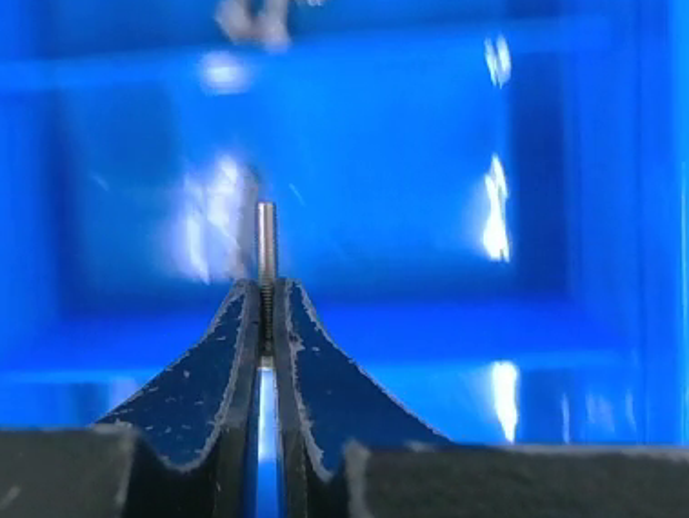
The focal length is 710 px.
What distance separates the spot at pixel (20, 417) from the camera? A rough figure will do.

22 centimeters

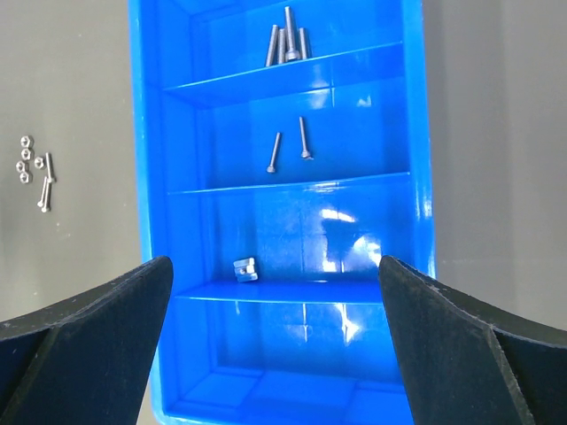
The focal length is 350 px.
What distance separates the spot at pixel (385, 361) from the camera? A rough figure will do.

28 centimeters

